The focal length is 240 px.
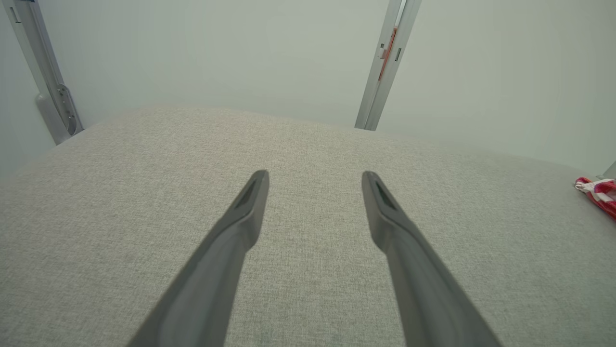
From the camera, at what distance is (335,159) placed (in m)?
0.339

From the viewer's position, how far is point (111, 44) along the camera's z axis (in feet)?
2.205

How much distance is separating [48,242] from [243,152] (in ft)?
0.676

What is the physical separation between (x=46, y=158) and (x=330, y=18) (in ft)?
2.116

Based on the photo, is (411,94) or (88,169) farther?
(411,94)

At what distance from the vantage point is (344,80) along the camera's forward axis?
0.707 meters

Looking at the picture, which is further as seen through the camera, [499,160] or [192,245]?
[499,160]

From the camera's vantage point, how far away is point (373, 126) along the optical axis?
784 mm

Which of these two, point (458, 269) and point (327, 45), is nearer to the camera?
point (458, 269)

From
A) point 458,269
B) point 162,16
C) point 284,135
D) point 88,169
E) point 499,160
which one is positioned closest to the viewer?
point 458,269

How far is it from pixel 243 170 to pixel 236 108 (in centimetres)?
53.7

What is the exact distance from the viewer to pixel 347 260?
21.0 cm

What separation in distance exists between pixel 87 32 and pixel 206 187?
0.787m

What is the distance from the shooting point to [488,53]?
64.6cm

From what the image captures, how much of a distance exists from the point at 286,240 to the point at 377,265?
85 millimetres

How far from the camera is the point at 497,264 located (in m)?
0.230

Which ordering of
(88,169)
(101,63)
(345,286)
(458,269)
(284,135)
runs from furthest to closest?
(101,63) > (284,135) > (88,169) > (458,269) > (345,286)

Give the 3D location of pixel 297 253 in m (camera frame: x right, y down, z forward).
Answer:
(-0.009, 0.079, 0.208)

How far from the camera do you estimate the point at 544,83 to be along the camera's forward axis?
2.230ft

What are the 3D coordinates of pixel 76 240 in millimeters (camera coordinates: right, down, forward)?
(-196, 64, 188)

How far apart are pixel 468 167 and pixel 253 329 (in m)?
0.400

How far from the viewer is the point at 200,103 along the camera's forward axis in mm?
760

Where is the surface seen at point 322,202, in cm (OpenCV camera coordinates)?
(1.7, 4.2, 26.2)
